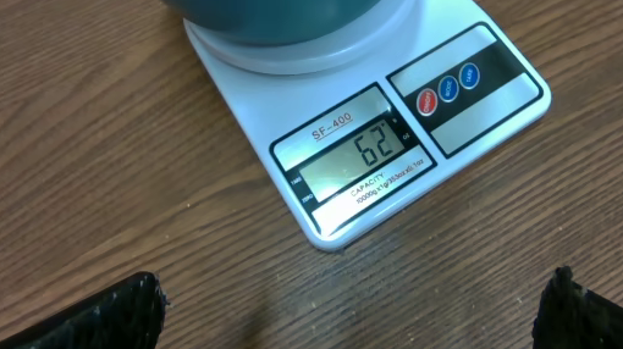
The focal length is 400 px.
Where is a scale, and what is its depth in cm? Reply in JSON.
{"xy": [375, 105], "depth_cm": 20.9}
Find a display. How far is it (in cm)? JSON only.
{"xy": [373, 147], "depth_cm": 20.2}
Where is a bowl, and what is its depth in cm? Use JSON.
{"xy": [277, 7], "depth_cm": 16.0}
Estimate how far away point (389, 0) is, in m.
0.210
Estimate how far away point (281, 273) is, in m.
0.198
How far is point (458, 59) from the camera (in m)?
0.218
